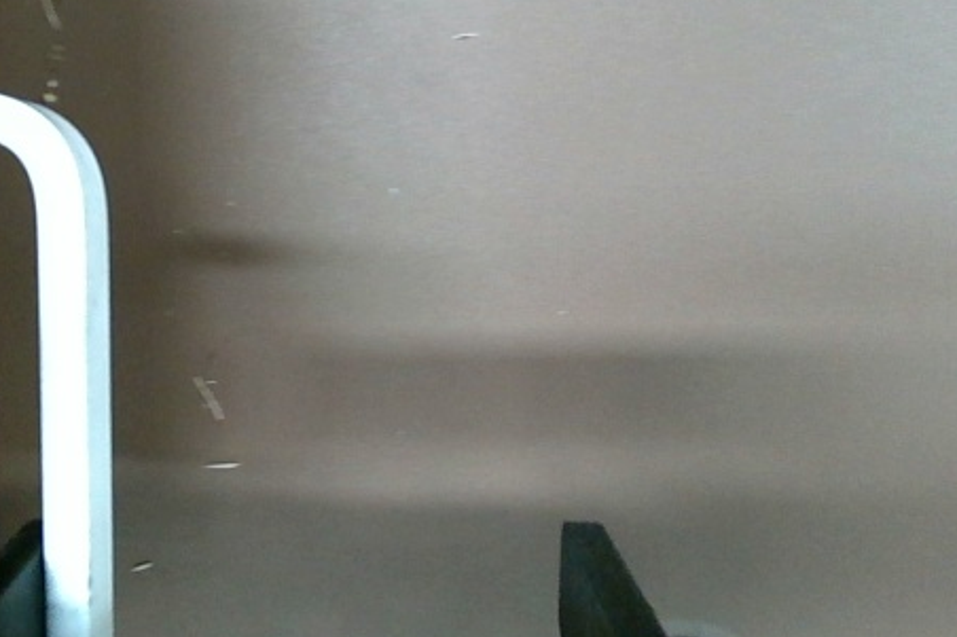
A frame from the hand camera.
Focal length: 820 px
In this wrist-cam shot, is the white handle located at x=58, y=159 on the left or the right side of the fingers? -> left
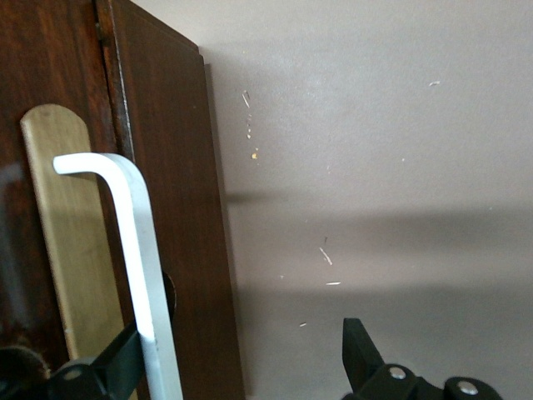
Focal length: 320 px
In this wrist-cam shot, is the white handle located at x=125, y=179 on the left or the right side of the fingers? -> left
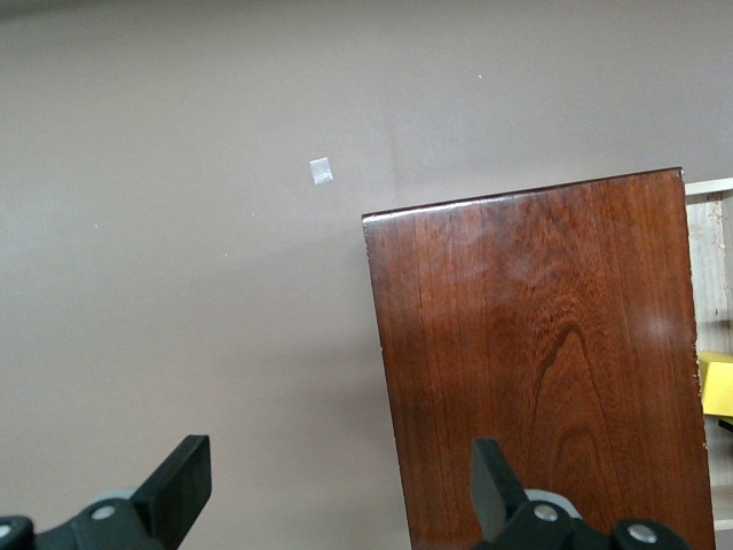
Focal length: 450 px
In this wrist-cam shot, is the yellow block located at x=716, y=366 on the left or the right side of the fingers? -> right
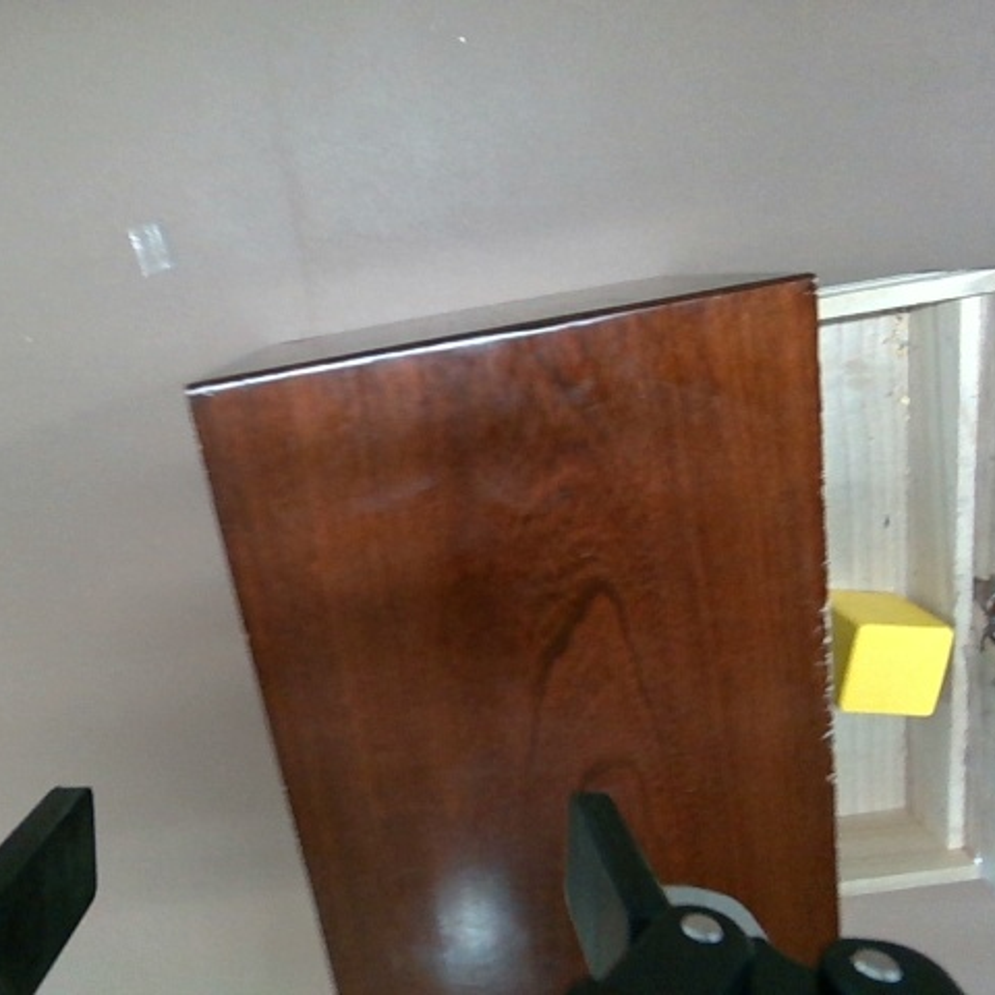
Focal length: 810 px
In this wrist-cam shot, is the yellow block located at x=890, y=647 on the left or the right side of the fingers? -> right
